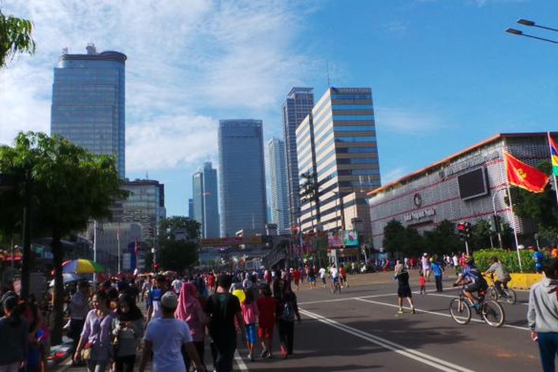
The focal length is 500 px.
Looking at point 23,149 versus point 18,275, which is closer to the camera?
point 23,149

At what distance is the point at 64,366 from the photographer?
1124 cm

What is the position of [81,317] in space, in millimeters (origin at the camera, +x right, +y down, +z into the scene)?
(-4542, 3016, 11492)

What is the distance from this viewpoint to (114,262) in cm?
7775

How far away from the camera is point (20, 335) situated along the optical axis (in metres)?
6.35

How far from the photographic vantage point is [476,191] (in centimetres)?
6212

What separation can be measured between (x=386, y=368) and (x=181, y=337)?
473cm

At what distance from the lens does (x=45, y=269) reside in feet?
153

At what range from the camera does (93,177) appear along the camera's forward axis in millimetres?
14070

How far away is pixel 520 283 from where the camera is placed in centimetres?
2339

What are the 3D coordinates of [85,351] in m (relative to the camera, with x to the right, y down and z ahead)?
(-2.71, 2.32, 7.01)

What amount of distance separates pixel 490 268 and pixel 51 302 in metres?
17.7

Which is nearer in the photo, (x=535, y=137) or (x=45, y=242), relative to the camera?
(x=45, y=242)

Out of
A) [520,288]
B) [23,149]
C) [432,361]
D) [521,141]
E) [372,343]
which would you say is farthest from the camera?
[521,141]

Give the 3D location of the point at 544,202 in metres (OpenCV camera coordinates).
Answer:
(25.07, 1.60, 47.31)

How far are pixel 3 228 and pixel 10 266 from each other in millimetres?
15471

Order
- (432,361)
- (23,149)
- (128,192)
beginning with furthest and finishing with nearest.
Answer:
1. (128,192)
2. (23,149)
3. (432,361)

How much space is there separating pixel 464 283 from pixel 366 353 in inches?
203

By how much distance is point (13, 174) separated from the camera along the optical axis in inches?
371

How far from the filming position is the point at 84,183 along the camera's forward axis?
13719 millimetres

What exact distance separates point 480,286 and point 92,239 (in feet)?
145

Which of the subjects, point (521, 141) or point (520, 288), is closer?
point (520, 288)

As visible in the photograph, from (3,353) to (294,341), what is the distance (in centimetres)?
762
